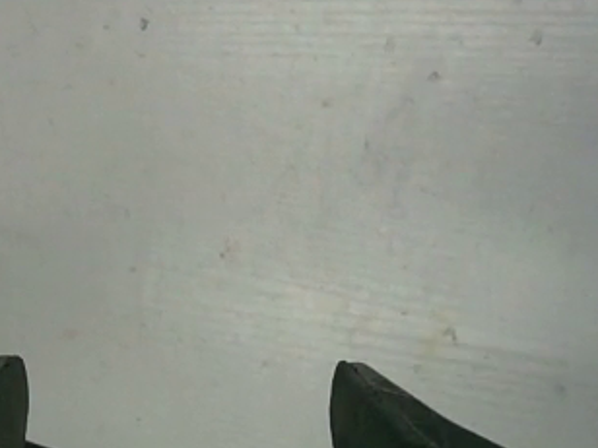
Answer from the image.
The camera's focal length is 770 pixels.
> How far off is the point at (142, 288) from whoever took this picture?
36.2 centimeters.
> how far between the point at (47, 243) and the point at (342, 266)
15.4 centimeters.
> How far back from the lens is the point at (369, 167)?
32.0 centimeters.
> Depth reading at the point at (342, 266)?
32.8 centimeters.
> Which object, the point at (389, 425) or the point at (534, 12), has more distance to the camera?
The point at (534, 12).
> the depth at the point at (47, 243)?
37.7 centimeters.
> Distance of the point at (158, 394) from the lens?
36.5 centimeters.
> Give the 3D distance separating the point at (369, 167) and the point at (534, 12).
8.1 centimeters.
